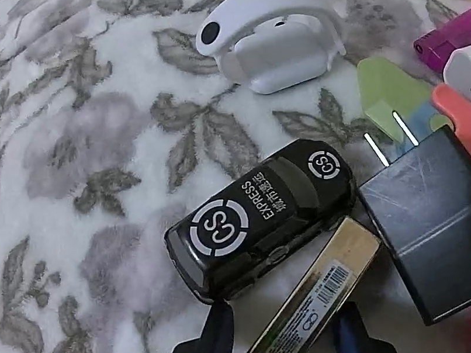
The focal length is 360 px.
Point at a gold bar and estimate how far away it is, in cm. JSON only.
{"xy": [328, 281], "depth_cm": 11.1}
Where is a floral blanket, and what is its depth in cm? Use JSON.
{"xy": [49, 118], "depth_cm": 16.5}
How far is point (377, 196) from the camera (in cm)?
10.9
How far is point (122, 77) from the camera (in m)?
0.166
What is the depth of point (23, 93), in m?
0.174
